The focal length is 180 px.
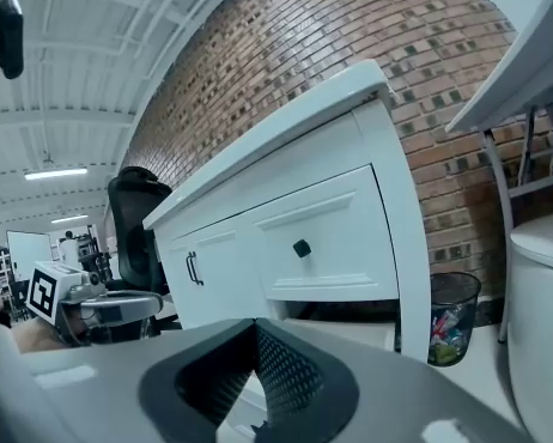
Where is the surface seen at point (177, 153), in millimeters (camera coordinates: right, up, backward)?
(-828, 592, -1358)

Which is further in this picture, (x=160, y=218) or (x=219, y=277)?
(x=160, y=218)

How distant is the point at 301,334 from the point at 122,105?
129.35 inches

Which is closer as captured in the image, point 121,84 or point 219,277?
point 219,277

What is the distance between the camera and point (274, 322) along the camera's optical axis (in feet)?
0.324

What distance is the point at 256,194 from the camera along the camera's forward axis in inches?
15.25

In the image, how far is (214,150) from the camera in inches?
43.18

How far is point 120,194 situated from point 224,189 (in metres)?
0.774

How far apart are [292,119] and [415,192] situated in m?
0.214

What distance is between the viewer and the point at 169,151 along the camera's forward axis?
1.440 meters

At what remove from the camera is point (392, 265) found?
257 mm

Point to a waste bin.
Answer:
(453,319)

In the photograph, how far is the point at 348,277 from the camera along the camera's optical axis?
301 mm

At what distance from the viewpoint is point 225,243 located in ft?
1.550

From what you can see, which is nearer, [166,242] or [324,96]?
[324,96]

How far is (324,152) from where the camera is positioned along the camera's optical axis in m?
0.290

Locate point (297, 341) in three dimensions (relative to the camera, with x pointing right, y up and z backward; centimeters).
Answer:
(1.1, -5.8, -7.7)

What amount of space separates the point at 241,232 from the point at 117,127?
11.058 ft
